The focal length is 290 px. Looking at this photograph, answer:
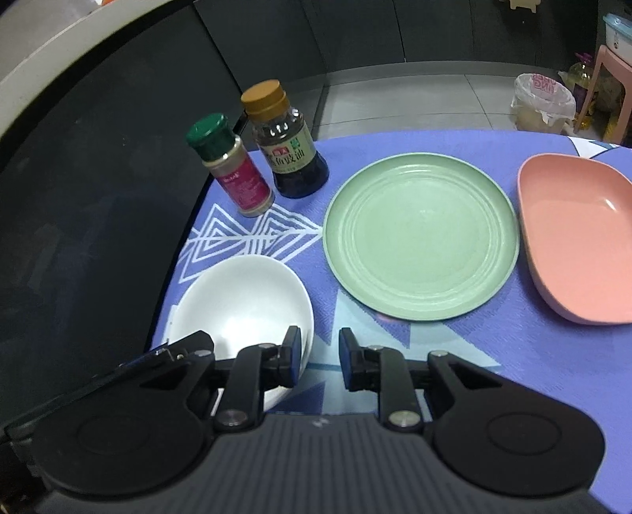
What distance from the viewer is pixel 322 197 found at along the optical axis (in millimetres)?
248

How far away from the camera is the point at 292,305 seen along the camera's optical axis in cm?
18.3

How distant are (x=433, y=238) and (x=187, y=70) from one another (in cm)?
48.4

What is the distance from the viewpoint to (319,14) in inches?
36.16

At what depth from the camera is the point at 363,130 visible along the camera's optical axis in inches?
41.82

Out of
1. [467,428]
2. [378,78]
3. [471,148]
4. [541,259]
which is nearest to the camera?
[467,428]

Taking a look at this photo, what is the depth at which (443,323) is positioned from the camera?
16.9 centimetres

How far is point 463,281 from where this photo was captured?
0.566 ft

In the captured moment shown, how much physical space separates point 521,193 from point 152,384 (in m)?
0.234

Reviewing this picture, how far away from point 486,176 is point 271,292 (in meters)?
0.183

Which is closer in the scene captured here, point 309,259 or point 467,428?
point 467,428

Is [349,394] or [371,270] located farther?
[371,270]

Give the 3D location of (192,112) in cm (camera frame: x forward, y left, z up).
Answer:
(42.5, 21.7, 25.8)

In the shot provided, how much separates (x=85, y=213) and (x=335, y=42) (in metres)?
1.266

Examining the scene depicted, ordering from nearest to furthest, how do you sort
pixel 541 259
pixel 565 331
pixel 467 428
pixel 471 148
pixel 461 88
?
pixel 467 428 < pixel 565 331 < pixel 541 259 < pixel 471 148 < pixel 461 88

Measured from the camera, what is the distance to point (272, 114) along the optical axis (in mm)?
195

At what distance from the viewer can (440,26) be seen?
866mm

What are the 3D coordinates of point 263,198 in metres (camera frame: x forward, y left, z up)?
(0.255, 0.049, 0.057)

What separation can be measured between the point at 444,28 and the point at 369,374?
1403 mm

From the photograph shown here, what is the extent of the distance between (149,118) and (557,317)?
510mm

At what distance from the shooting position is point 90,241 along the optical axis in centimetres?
26.9

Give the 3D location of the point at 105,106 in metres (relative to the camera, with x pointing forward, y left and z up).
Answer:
(0.260, 0.272, 0.199)
